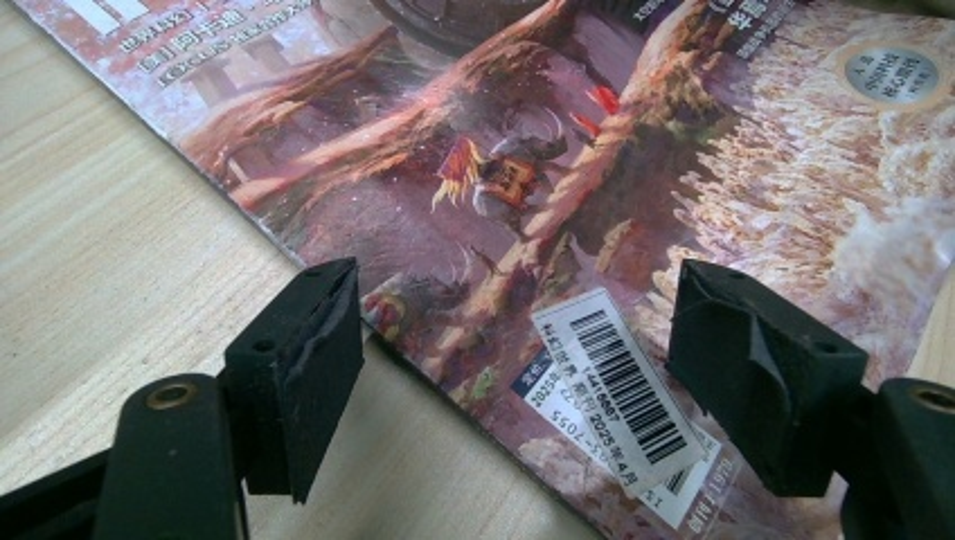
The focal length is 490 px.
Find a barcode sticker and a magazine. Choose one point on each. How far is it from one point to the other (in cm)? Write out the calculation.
Barcode sticker: at (640, 430), depth ~ 10.0 cm
Magazine: at (519, 149), depth ~ 12.9 cm
Gap across the image ~ 6.9 cm
Depth gap = 12.9 - 10.0 = 2.9 cm
Straight-line distance = sqrt(gap across the image**2 + depth gap**2) = sqrt(6.9**2 + 2.9**2) = 7.5 cm
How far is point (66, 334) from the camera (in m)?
0.102
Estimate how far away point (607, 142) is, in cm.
13.3
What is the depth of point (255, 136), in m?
0.124
